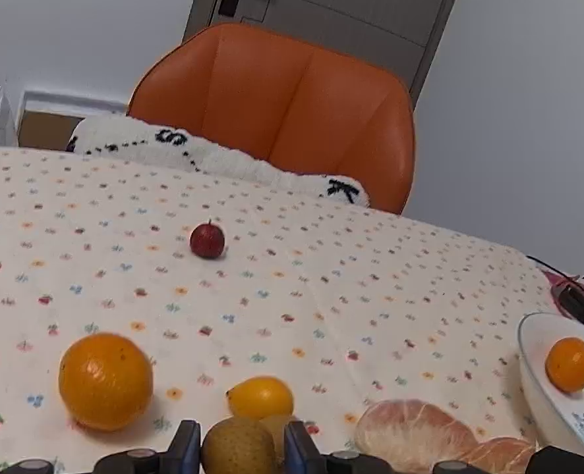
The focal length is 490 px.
Depth comparison of the spot at (x=1, y=189) and the spot at (x=507, y=82): the farther is the spot at (x=507, y=82).
The range from the camera to the spot at (x=137, y=93) is seventy-six centimetres.
The spot at (x=363, y=212) sits fifty-three centimetres from the camera.
Ranking the spot at (x=552, y=251) and the spot at (x=506, y=153) by depth, the farther comes out as the spot at (x=506, y=153).
Measured from the camera, the spot at (x=205, y=18) is one hundred forty-eight centimetres away.
